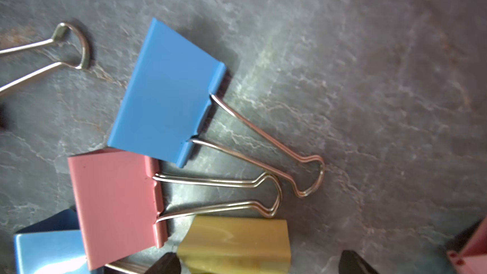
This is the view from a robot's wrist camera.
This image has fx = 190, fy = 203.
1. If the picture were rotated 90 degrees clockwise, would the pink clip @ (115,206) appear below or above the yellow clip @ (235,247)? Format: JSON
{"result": "above"}
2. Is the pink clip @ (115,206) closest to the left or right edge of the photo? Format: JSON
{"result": "left"}
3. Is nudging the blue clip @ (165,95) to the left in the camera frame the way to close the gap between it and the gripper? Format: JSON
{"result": "no"}
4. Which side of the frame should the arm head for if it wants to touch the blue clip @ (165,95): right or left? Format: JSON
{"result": "left"}
